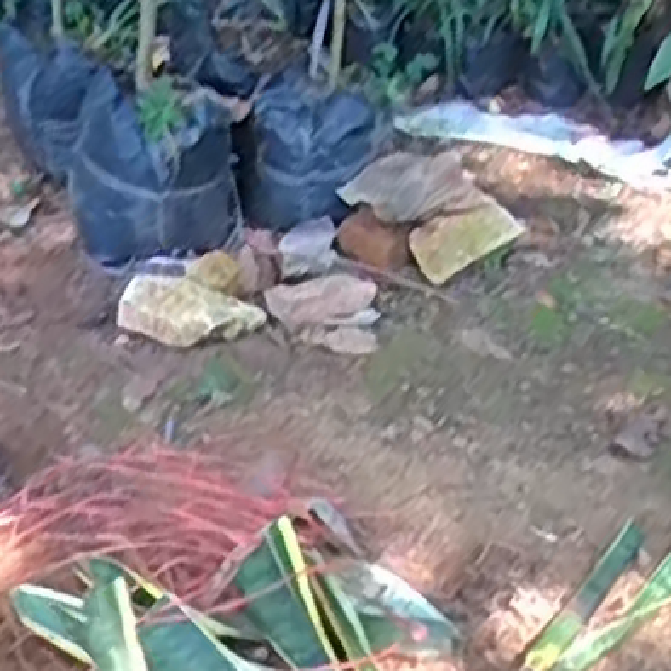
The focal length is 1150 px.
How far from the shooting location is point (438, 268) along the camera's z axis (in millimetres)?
1262

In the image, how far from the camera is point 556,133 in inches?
63.36

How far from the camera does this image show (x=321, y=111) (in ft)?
4.212

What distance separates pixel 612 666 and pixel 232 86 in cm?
81.2

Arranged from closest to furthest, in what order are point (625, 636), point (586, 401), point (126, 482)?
point (625, 636) < point (126, 482) < point (586, 401)

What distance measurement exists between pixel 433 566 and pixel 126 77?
66.6 cm

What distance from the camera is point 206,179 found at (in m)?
1.276

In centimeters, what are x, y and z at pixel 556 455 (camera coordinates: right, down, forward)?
(20.4, 11.1, 105.1)

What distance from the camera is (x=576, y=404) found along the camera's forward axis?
1.135 meters

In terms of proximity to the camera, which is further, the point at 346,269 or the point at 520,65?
the point at 520,65

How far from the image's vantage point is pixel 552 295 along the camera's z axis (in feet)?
4.060

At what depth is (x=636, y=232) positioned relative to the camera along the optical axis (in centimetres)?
143.7

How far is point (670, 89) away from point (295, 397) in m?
0.746

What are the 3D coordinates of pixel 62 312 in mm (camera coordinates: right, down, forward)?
(-289, -24, 1237)

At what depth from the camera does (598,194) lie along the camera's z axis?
152.4 centimetres

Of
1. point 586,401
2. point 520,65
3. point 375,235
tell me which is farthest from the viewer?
point 520,65

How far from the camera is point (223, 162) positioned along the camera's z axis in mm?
1278

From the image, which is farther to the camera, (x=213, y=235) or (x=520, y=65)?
(x=520, y=65)

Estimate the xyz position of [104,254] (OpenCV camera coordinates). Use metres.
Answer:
(-0.258, -0.090, 1.307)

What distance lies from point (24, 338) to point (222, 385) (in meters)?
0.225

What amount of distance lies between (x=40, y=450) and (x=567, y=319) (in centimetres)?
55.6

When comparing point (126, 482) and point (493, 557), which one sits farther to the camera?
point (126, 482)

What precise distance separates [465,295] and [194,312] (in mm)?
300
